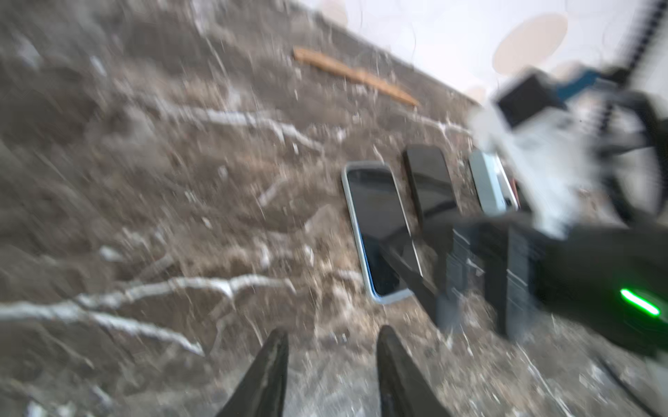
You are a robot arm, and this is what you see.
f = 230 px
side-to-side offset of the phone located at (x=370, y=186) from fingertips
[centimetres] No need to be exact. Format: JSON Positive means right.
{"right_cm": 5}
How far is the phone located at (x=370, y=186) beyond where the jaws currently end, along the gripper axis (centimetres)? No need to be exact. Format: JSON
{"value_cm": 22}
